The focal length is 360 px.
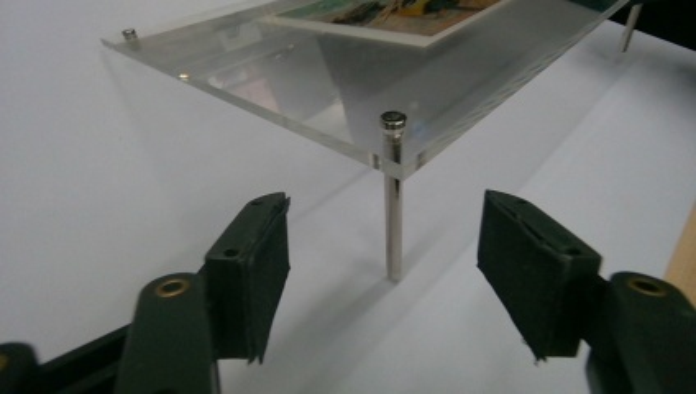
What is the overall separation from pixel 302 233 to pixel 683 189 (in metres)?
0.208

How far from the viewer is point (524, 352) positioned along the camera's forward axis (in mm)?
130

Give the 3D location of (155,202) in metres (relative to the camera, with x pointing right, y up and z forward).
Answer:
(-0.087, -0.002, 0.161)

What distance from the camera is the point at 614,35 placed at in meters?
0.327

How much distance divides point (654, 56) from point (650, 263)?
0.244 m

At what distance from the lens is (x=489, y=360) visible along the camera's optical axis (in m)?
0.127

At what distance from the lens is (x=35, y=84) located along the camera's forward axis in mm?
211

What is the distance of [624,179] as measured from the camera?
196 millimetres

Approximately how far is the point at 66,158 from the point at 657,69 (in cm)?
41.4

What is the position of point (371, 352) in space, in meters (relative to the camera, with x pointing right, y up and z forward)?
(0.008, -0.055, 0.126)

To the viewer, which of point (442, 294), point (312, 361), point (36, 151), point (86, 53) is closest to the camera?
point (312, 361)

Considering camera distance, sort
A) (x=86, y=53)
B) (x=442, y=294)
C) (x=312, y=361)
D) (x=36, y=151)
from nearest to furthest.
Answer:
(x=312, y=361) → (x=442, y=294) → (x=36, y=151) → (x=86, y=53)

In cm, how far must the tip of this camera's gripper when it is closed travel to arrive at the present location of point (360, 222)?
4.9

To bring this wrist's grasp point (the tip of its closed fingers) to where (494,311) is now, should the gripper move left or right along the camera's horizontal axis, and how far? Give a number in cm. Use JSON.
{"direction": "right", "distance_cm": 4.8}

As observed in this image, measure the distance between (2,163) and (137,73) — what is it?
0.090m

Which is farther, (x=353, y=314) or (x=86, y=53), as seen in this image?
(x=86, y=53)

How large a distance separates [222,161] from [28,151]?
3.72 inches

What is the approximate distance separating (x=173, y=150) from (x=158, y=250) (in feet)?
0.200

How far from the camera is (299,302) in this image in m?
0.135

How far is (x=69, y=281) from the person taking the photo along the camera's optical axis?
0.438 ft

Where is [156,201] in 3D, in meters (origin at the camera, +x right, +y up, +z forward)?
(-0.087, -0.002, 0.161)

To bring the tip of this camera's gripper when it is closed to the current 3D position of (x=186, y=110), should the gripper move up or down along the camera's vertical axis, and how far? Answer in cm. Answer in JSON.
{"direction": "up", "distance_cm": 5.7}

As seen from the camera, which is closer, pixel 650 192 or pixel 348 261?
pixel 348 261

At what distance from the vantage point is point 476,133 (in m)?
0.211

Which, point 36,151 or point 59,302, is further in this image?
point 36,151

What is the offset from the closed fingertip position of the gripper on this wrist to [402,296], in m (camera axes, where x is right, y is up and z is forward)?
(0.012, -0.032, 0.027)

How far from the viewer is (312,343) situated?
0.412 ft
